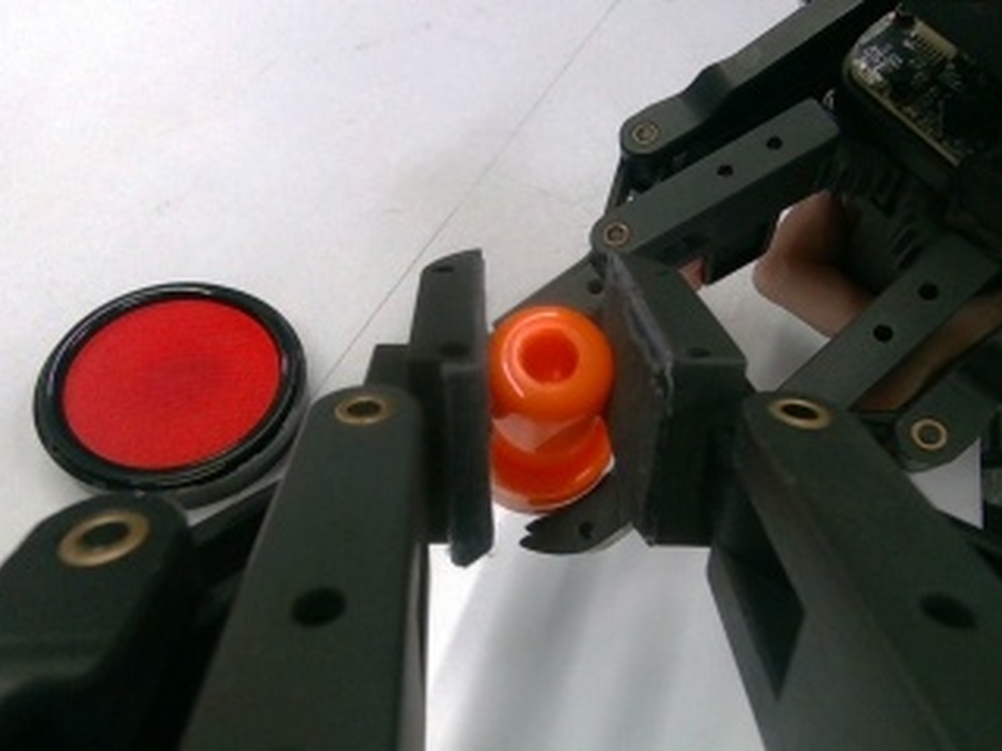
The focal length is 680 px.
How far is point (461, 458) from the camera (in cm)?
8.3
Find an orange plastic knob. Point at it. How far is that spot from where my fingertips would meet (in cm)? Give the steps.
Where the fingertips would meet: pixel (527, 346), depth ~ 10.8 cm
Orange plastic knob: pixel (549, 355), depth ~ 10.5 cm
Ahead = object depth - fingertip depth = 10.5 - 10.8 = -0.3 cm
Right of the fingertips ~ 0.3 cm
Down from the fingertips ~ 0.1 cm
Distance = sqrt(ahead**2 + right**2 + down**2) = sqrt((-0.3)**2 + 0.3**2 + 0.1**2) = 0.4 cm
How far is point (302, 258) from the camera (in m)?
0.230
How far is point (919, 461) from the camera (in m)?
0.108
